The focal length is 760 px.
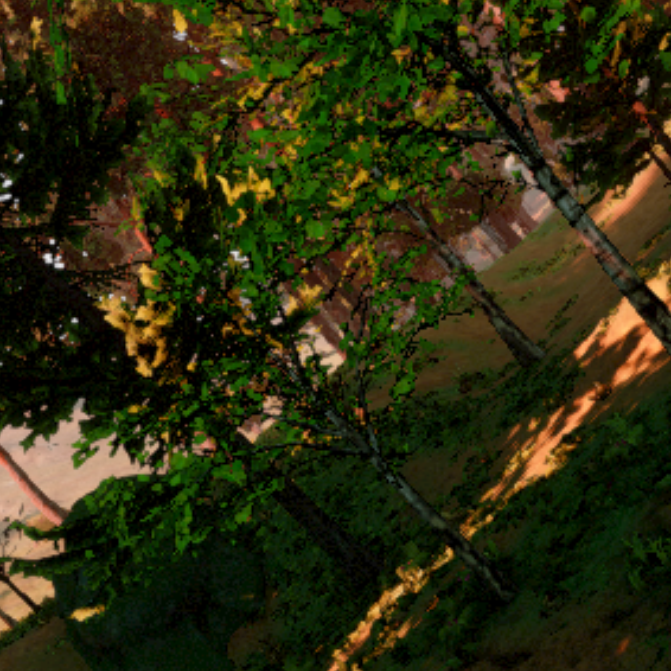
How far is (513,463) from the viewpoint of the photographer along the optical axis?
1292 centimetres

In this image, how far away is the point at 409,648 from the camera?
872 cm

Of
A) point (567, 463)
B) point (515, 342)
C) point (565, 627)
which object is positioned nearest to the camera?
point (565, 627)

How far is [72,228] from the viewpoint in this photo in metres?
14.7

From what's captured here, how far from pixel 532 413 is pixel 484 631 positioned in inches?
283

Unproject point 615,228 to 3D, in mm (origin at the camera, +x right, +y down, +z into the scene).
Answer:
(11048, -4130, 29736)

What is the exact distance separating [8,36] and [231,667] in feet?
183

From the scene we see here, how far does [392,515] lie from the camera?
1610 cm

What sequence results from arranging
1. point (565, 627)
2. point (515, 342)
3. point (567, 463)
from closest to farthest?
point (565, 627), point (567, 463), point (515, 342)

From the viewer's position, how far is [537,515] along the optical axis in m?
9.30

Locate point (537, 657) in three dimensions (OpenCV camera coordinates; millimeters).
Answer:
(1855, 2998, 6477)

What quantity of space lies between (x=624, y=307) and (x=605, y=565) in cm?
741

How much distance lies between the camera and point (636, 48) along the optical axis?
1780 centimetres

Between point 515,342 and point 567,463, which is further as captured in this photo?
point 515,342

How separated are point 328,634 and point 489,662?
6912 mm

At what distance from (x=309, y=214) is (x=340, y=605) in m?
10.1

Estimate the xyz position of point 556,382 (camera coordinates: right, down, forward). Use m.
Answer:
(4.33, 0.92, 14.51)

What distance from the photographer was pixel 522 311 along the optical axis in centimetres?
2861

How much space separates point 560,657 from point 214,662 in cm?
1080

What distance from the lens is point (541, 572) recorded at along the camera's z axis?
7.82 meters

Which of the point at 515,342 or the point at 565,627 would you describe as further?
the point at 515,342

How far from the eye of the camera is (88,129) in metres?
13.5
